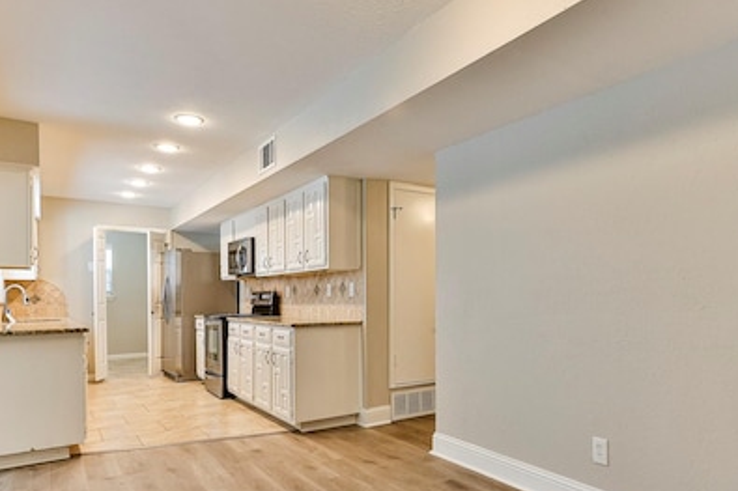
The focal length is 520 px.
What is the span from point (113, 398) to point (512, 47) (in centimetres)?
562

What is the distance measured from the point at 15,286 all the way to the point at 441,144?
5057 millimetres

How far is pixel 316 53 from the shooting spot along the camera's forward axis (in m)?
2.96

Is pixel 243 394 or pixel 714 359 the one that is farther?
pixel 243 394

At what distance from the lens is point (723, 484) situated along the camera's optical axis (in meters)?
1.90

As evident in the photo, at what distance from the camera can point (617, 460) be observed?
231 cm

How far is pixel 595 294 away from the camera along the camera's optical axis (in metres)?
2.52

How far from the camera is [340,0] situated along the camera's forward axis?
2468 mm

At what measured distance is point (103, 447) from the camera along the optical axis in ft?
12.6

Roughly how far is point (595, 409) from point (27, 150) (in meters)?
4.42

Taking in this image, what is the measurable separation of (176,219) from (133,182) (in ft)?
4.79

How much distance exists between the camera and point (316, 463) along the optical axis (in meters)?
3.33

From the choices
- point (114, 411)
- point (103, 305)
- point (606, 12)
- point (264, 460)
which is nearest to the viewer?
point (606, 12)

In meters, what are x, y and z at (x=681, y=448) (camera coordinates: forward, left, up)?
(2.06, -1.36, -0.88)

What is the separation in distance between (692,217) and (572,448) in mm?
1292

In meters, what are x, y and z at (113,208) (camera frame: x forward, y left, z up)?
(7.66, 3.58, 0.47)

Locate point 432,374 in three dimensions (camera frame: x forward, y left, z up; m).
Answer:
(4.72, -0.61, -1.23)

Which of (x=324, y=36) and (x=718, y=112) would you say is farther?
(x=324, y=36)

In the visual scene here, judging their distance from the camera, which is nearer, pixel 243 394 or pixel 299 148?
pixel 299 148

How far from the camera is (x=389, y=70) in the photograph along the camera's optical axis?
2841 millimetres

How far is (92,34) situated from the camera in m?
2.83

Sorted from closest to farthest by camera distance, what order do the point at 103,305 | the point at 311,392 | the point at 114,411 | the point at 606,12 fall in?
the point at 606,12
the point at 311,392
the point at 114,411
the point at 103,305

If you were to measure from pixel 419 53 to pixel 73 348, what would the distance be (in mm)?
2976
